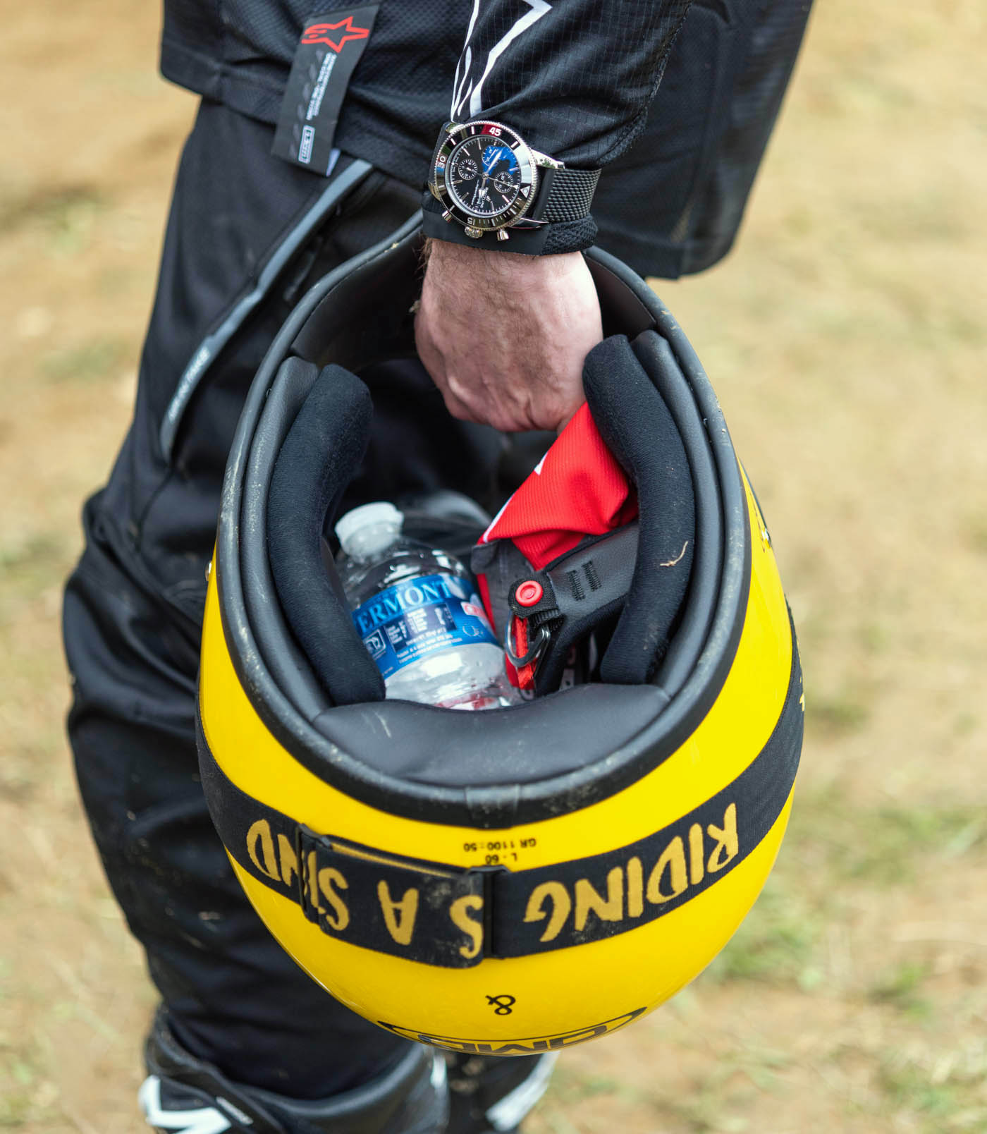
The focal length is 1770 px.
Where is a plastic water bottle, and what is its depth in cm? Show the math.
Position in the image: (419, 616)
Edges: (347, 514), (485, 706)
Apparent span = √((485 − 347)² + (706 − 514)²) = 236 px
Real span ≈ 10.0 cm
Depth = focal length × real span ÷ apparent span = 1770 × 10.0 ÷ 236 = 75.0 cm
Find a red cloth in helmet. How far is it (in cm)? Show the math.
Position in the image: (560, 512)
Edges: (507, 675), (598, 432)
Apparent span = √((598 − 507)² + (675 − 432)²) = 259 px
Real span ≈ 10.7 cm
Depth = focal length × real span ÷ apparent span = 1770 × 10.7 ÷ 259 = 73.1 cm
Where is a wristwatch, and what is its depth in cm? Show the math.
Position in the image: (503, 182)
Edges: (433, 163), (589, 204)
Apparent span = √((589 − 433)² + (204 − 163)²) = 161 px
Real span ≈ 6.5 cm
Depth = focal length × real span ÷ apparent span = 1770 × 6.5 ÷ 161 = 71.5 cm
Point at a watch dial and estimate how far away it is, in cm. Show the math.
Position in the image: (483, 176)
Edges: (474, 135), (493, 216)
Apparent span = √((493 − 474)² + (216 − 135)²) = 83 px
Real span ≈ 3.3 cm
Depth = focal length × real span ÷ apparent span = 1770 × 3.3 ÷ 83 = 70.4 cm
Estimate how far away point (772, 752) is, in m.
0.689
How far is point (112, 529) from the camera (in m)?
0.888
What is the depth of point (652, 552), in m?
0.675
